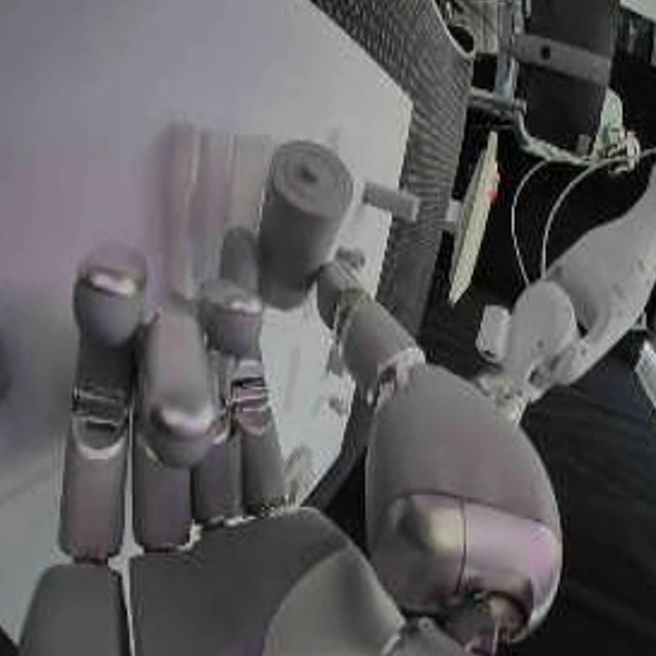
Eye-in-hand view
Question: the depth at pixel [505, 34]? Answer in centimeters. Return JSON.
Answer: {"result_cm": 86.9}

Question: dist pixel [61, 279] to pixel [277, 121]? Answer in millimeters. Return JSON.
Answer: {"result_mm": 118}

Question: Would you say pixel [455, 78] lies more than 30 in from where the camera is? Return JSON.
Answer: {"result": false}

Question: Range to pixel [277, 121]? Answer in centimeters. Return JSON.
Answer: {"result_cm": 15.2}

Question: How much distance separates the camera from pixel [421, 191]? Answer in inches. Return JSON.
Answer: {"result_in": 17.5}

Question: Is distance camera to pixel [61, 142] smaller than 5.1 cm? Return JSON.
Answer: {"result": false}

